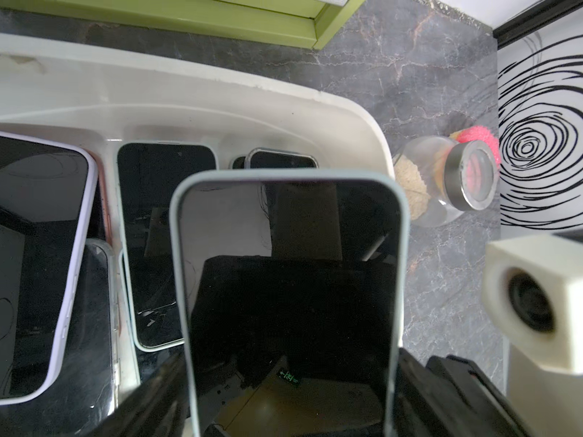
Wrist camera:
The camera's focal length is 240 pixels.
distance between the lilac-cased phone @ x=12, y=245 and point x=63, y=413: 114 millimetres
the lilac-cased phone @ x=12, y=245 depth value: 148 millimetres
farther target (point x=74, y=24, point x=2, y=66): point x=74, y=24
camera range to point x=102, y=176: 181 millimetres
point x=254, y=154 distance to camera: 221 millimetres
